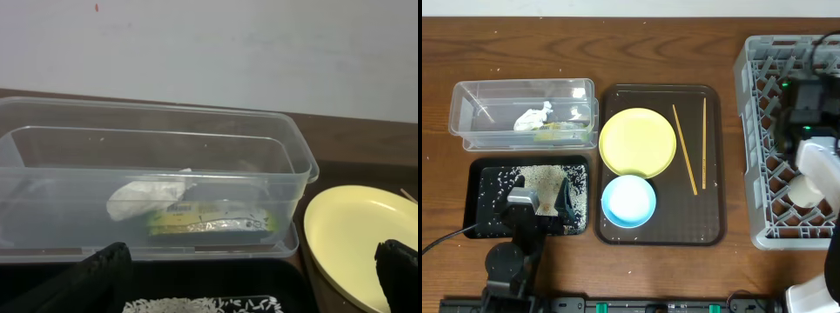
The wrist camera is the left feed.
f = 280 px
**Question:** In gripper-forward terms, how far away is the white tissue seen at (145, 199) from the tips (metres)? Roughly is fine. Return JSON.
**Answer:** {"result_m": 0.13}

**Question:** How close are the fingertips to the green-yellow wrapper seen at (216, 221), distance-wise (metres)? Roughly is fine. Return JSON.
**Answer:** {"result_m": 0.19}

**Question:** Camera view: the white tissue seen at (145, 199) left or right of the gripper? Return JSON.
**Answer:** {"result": "left"}

